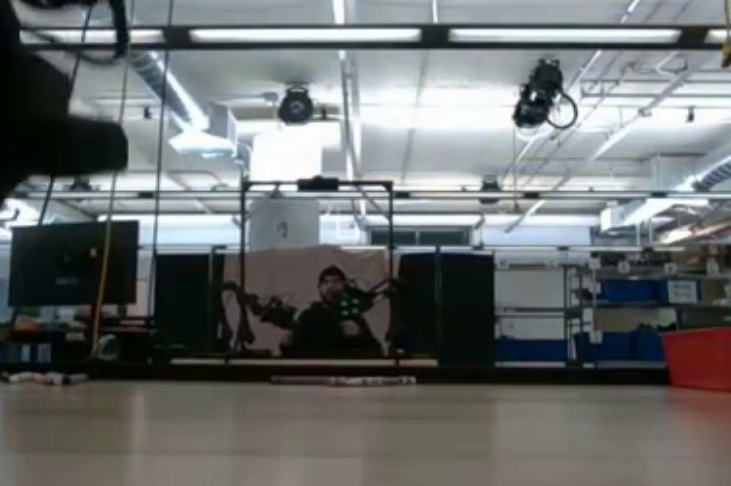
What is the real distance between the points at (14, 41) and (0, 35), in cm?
0.6
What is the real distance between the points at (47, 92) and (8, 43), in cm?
3.8
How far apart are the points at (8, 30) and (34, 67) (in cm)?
2.5
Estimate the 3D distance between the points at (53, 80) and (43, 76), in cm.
0.9
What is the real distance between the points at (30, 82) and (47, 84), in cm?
1.8
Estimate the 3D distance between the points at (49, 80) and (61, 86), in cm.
1.1
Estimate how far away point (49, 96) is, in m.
0.362
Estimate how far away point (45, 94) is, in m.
0.359
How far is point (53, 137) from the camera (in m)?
0.275
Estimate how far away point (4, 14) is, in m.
0.318
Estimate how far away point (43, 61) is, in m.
0.352
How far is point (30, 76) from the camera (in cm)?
34.0
